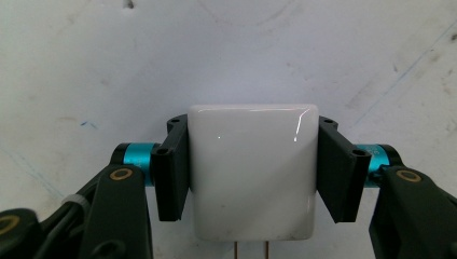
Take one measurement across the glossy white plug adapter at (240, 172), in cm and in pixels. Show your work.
True span ≈ 4.0 cm
Edges: (191, 172), (315, 172)
Span in the image = 315 − 191 = 124 px
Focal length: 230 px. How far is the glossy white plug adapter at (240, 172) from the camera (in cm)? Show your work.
Distance = focal length × true span ÷ span in the image = 230 × 4.0 ÷ 124 = 7.4 cm
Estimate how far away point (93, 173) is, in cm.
11.1
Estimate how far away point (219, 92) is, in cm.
10.8
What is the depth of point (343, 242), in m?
0.115
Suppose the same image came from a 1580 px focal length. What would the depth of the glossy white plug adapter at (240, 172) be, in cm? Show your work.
Distance = focal length × true span ÷ span in the image = 1580 × 4.0 ÷ 124 = 51.0 cm
